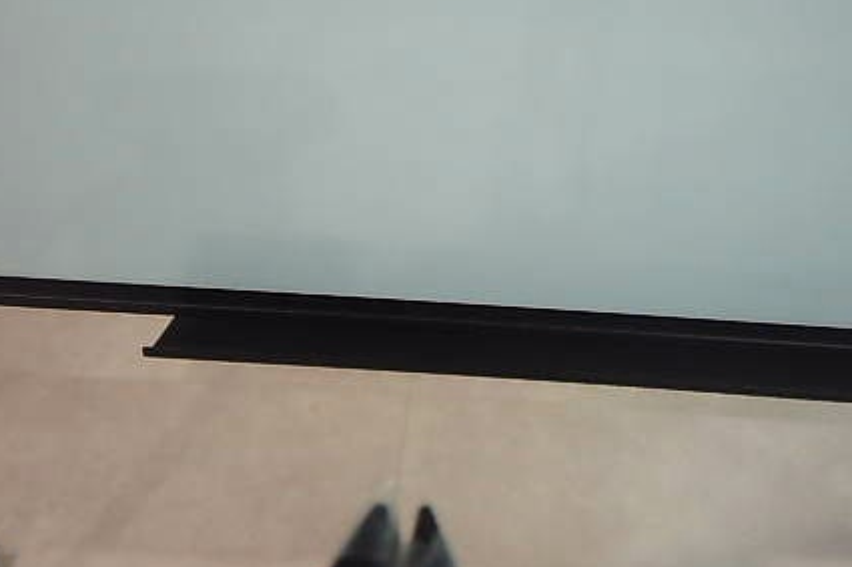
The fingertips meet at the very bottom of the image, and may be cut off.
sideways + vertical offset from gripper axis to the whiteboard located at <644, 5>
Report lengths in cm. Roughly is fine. 9 cm to the right, 8 cm down.
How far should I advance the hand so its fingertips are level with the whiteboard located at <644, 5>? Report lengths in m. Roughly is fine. Approx. 0.42 m.
